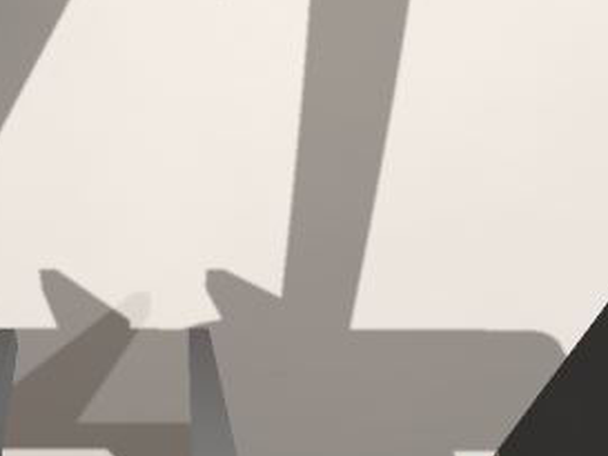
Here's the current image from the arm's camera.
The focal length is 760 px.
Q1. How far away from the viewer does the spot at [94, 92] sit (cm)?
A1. approx. 11.7 cm

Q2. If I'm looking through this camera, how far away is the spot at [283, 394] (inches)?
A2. approx. 7.0 in

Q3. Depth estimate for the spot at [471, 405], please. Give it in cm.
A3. approx. 18.7 cm

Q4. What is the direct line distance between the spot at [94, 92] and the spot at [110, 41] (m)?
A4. approx. 0.010 m

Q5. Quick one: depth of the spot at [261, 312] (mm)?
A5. approx. 157 mm

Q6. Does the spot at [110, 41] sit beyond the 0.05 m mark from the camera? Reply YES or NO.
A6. YES

